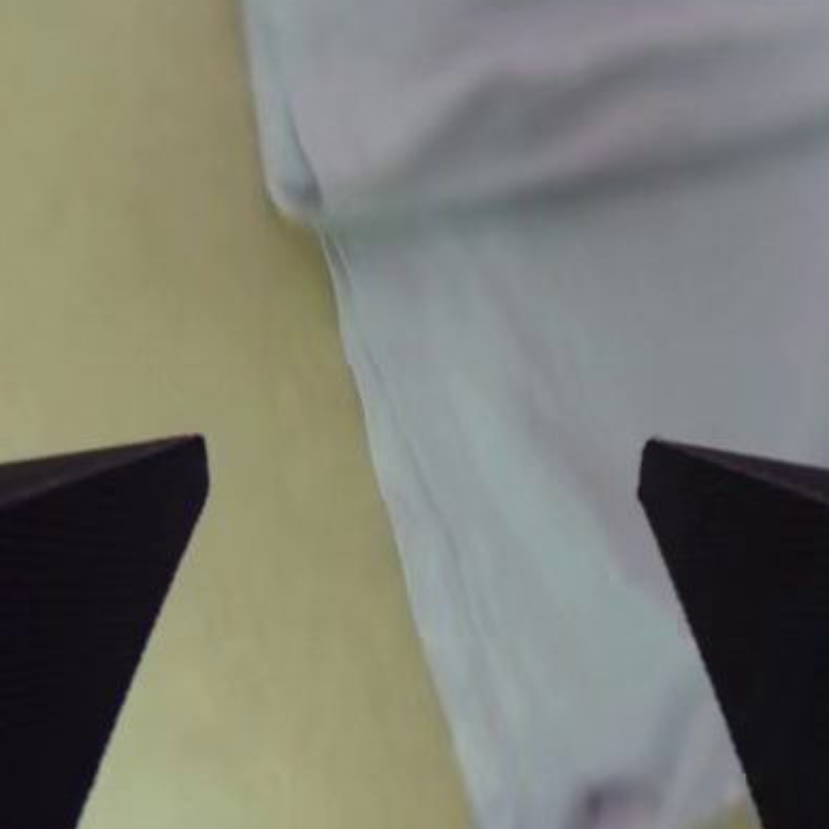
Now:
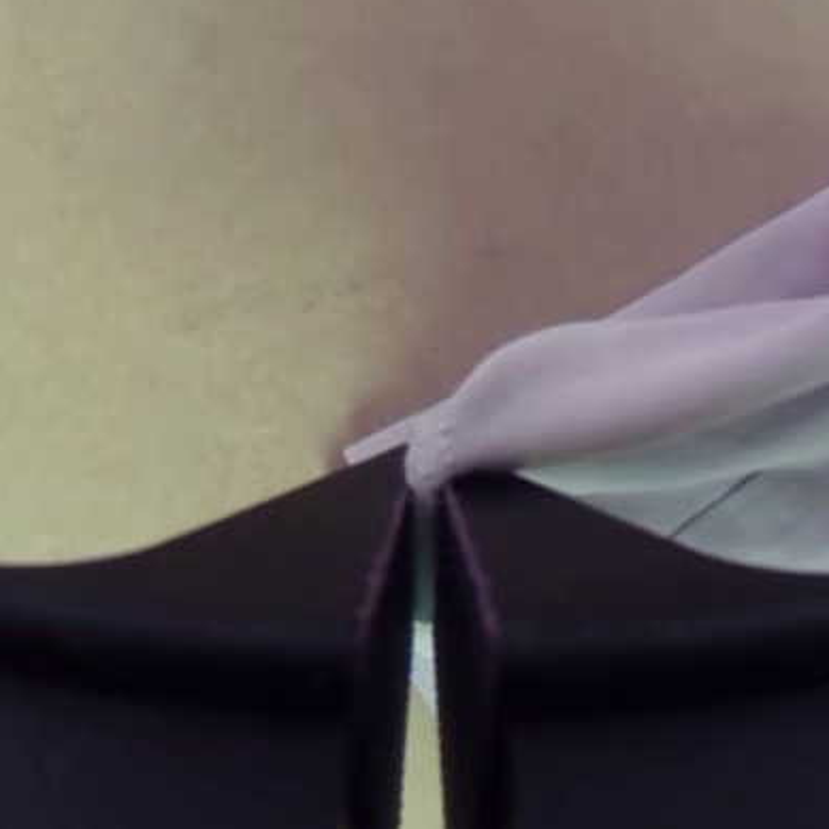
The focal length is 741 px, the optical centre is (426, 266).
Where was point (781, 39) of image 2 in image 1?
out of view
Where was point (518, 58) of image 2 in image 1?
out of view
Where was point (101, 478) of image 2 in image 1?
out of view
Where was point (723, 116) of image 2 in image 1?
out of view
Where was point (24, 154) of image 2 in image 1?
out of view
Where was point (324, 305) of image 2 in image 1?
out of view
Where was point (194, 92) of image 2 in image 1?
out of view
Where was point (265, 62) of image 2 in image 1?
out of view
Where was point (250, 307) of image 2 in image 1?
out of view
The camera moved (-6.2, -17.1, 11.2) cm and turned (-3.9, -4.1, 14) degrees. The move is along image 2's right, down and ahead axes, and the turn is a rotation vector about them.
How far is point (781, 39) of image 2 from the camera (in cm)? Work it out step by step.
Same point in image 1: out of view, so can't triangulate
Depth ≈ 20.9 cm
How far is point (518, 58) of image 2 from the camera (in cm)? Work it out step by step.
Same point in image 1: out of view, so can't triangulate
Depth ≈ 19.7 cm
